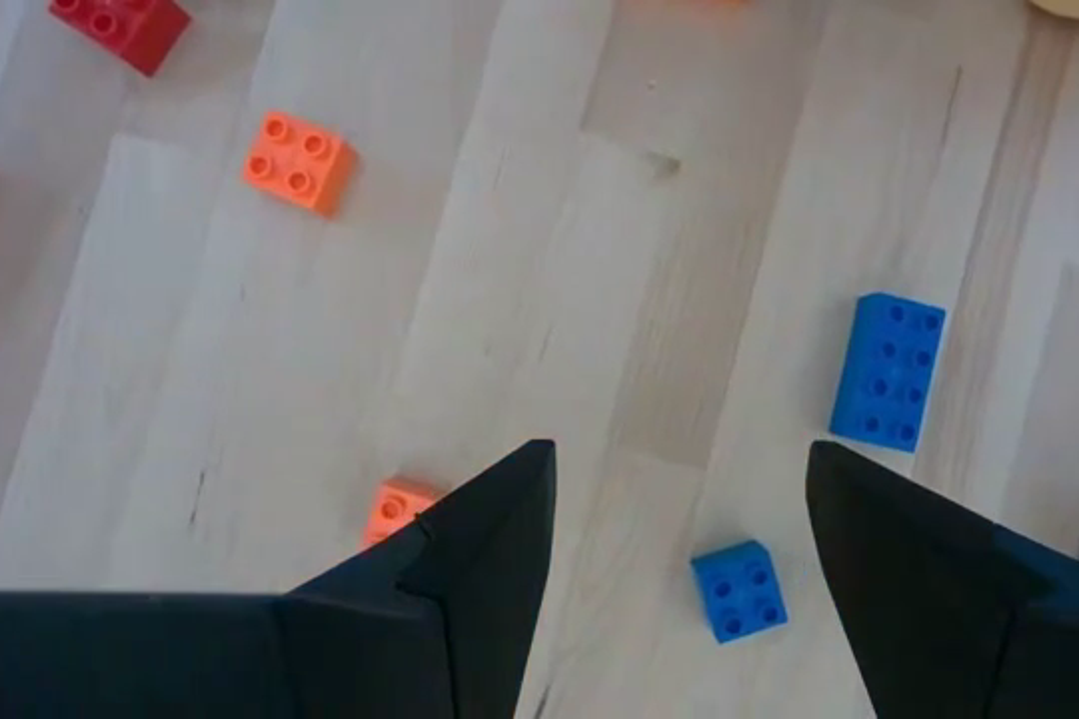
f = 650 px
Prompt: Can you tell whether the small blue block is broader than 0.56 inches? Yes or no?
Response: Yes.

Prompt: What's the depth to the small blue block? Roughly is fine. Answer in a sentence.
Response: The small blue block lies at roughly 11 inches from the camera.

